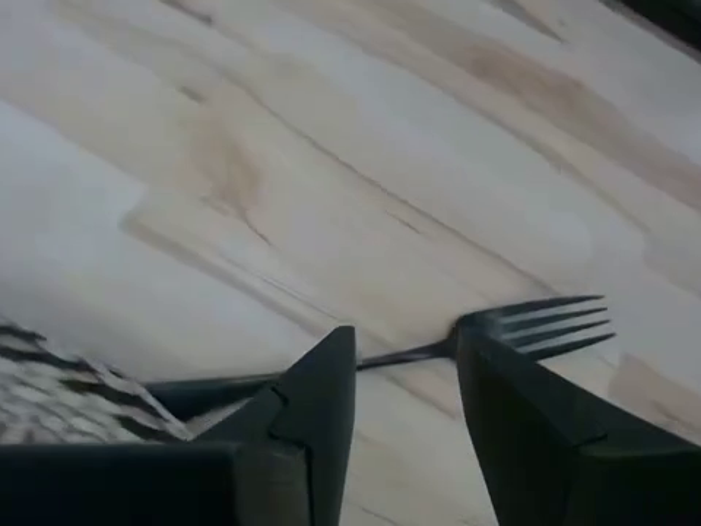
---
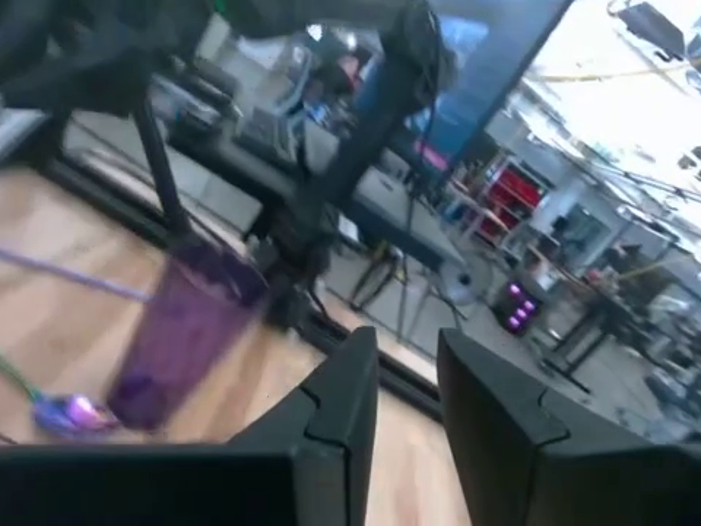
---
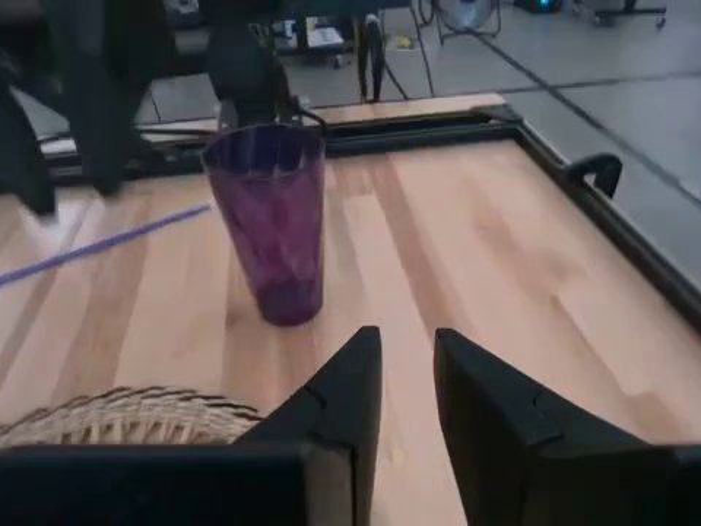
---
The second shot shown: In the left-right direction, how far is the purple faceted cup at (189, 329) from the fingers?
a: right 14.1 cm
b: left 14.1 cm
b: left 14.1 cm

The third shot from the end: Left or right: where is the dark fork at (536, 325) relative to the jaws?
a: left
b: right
b: right

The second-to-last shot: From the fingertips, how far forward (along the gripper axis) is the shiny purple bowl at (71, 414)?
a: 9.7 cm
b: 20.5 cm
b: 20.5 cm

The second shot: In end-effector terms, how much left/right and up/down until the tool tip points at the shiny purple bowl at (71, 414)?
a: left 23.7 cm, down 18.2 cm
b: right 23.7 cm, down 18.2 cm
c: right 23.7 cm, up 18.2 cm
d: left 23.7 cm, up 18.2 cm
a: left 23.7 cm, down 18.2 cm

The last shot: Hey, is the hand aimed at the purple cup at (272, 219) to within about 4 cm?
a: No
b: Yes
a: No

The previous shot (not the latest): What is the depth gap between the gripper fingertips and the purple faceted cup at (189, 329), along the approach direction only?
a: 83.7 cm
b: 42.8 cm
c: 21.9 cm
c: 21.9 cm

